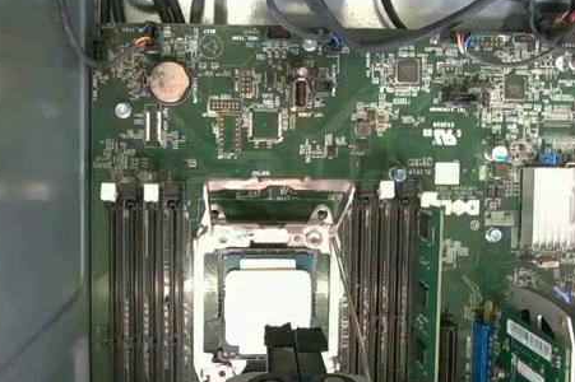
Query: To widen the gap between the coin cell battery at (167,77) and the cpu at (267,308) by moving only the cpu at (267,308), should it be shoved right or left in the image? Return JSON.
Result: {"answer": "right"}
Query: Going from the top of the image toward the bottom, which do you get to later: the coin cell battery at (167,77) or the cpu at (267,308)? Return JSON.
Result: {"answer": "the cpu"}
Query: In an unaltered print of this photo, which half, right or left, should you tell a friend to check for the part of the finned heat sink at (570,206)? Return JSON.
Result: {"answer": "right"}
